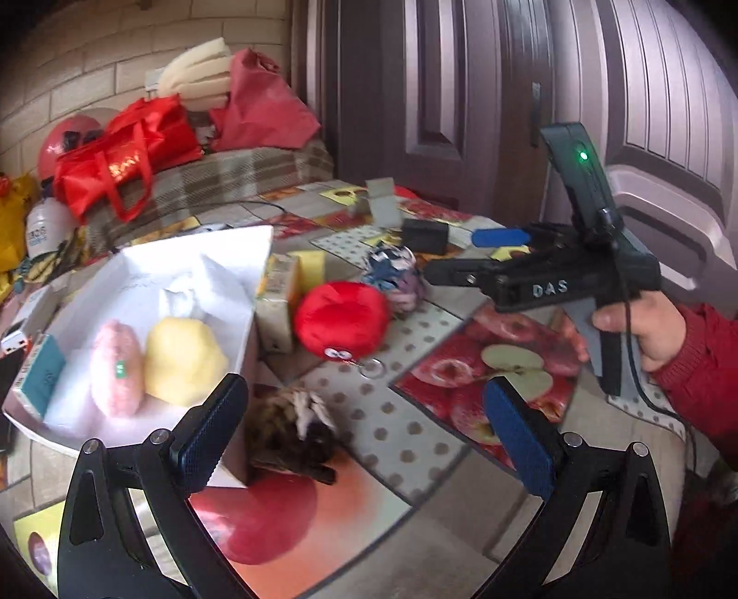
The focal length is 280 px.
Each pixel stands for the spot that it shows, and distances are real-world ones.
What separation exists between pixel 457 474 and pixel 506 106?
62.4 centimetres

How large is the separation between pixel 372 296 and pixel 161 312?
17.2cm

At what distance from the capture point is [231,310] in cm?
21.5

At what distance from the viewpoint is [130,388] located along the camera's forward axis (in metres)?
0.13

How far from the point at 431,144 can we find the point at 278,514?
89.4 centimetres

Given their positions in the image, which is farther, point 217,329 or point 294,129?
point 294,129

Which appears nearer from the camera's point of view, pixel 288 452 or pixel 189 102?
pixel 288 452

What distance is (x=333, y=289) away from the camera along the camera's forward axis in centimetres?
21.0

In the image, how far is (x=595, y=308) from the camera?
0.426 ft

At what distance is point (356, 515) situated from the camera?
0.12 metres

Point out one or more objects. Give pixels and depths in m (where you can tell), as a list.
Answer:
- red sleeve (691,349)
- brown scrunchie (294,430): 0.143 m

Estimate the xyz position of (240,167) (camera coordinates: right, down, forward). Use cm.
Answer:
(-32.5, -35.0, 63.0)

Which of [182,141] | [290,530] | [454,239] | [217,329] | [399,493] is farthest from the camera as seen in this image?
[182,141]

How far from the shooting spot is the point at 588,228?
0.396ft

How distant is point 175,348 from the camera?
0.16 m

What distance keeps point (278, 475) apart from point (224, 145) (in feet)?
2.66

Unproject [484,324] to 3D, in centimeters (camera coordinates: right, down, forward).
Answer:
(11.0, 2.1, 24.6)

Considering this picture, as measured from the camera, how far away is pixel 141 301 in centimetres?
25.9
